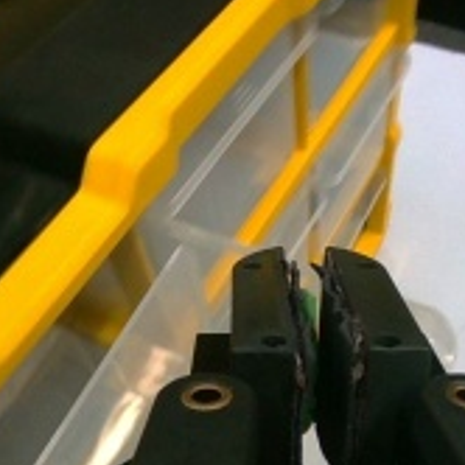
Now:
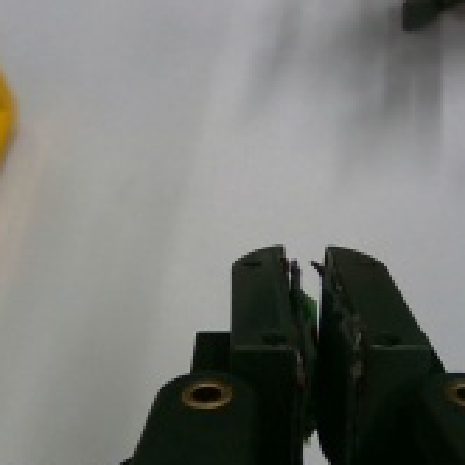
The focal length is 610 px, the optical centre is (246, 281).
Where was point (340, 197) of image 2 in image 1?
out of view
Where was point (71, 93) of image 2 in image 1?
[426, 228]
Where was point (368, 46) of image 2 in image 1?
out of view
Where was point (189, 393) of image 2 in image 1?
on the gripper
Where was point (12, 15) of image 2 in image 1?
hidden
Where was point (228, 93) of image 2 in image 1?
out of view
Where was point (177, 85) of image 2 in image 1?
out of view
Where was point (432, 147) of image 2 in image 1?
out of view
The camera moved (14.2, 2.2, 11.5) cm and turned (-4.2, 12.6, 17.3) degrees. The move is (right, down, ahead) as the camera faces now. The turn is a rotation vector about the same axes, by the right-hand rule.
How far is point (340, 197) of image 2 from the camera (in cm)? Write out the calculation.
Same point in image 1: out of view, so can't triangulate
Estimated depth ≈ 38.3 cm
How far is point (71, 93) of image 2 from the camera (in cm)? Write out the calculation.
Same point in image 1: (426, 228)
Lens distortion: small
Without the rotation = (426, 228) rotated by (4.2, -12.6, -17.3) degrees = (260, 155)
Shift in x = 260 - 71 = 189 px
Pixels from centre = 260 - 246 = 14 px
Depth = (focal length × move right - pixels from centre × move ahead) / shift = (610 × 14.2 - 14 × 11.5) / 189 = (8662 - 161) / 189 = 8501 / 189 = 45.0 cm
